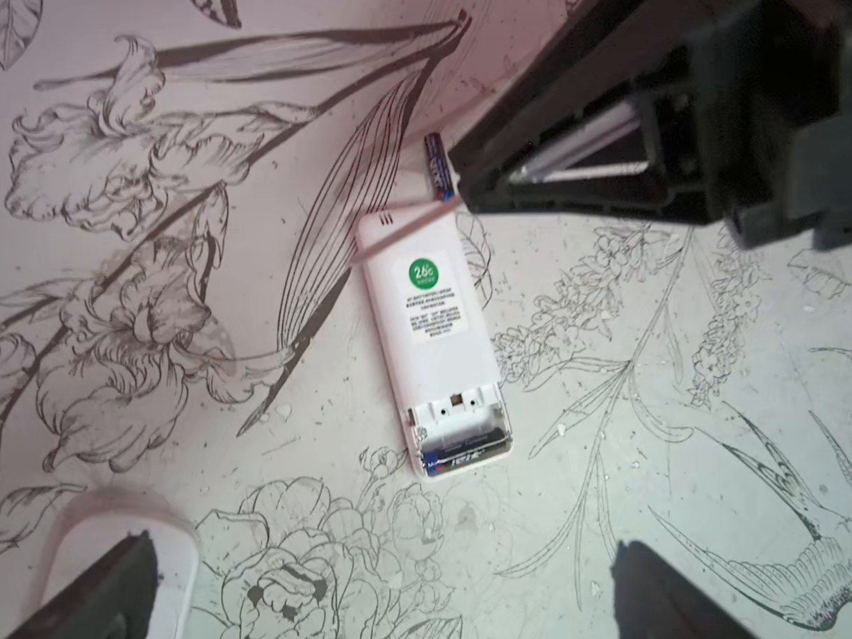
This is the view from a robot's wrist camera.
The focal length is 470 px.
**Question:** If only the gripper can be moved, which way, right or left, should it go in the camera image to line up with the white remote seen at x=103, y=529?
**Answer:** left

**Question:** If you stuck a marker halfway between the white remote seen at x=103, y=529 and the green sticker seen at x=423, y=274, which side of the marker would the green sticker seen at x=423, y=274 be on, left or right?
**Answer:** right

